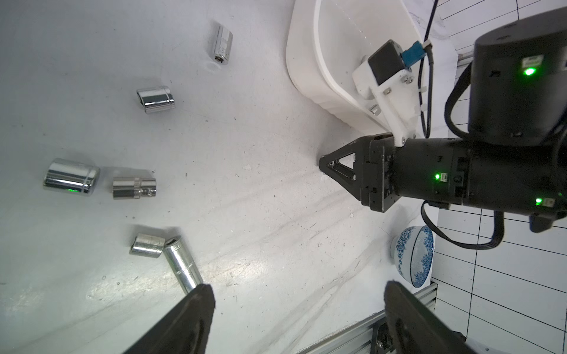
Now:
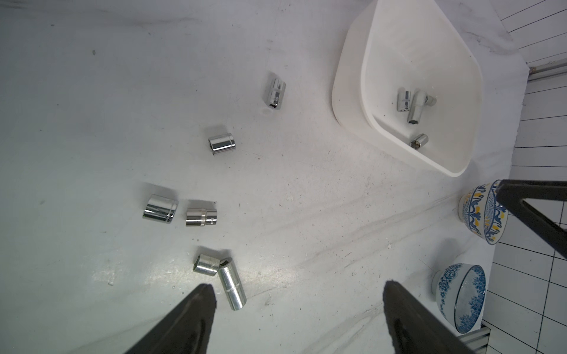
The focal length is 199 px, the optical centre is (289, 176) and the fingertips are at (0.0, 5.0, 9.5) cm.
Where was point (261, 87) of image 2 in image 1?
[203, 37]
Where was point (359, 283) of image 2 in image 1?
[325, 254]
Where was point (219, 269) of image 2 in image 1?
[164, 248]
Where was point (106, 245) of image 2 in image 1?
out of view
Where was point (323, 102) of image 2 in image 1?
[277, 63]
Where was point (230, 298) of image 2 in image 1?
[182, 280]
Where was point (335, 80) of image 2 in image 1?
[289, 38]
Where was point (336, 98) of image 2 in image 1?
[290, 57]
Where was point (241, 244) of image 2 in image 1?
[192, 220]
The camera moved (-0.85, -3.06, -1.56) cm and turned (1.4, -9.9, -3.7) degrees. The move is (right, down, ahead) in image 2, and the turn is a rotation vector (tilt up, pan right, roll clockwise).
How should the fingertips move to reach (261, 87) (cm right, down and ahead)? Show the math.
Match in image 1: (203, 37)
Lens distortion: small
Corrected for the turn = (203, 37) rotated by (-1.4, 9.9, 3.7) degrees = (250, 47)
Shift in y = 47 − 87 = -40 px
Pixels from centre = 47 − 176 = -129 px
Depth = (focal length × move down − pixels from centre × move ahead) / shift = (199 × (-3.06) − (-129) × (-1.56)) / (-40) = (-608.94 − 201.24) / (-40) = -810.18 / (-40) = 20.3 cm
Right of the camera ≈ -2.9 cm
Down from the camera ≈ -8.4 cm
From the fingertips = (right, down, depth) − fingertips = (-2.9, -8.4, 20.3) − (0.0, 5.0, 9.5) = (-2.9, -13.4, 10.8) cm
Is that point where the fingertips would close? no
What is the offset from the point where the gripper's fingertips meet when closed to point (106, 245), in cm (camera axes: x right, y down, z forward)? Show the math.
Match in image 1: out of view, so can't triangulate
Depth by eye ≈ 16.1 cm
Right of the camera ≈ -14.9 cm
Down from the camera ≈ 5.3 cm
From the fingertips = (right, down, depth) − fingertips = (-14.9, 5.3, 16.1) − (0.0, 5.0, 9.5) = (-14.9, 0.3, 6.6) cm
Is that point where the fingertips would close? no
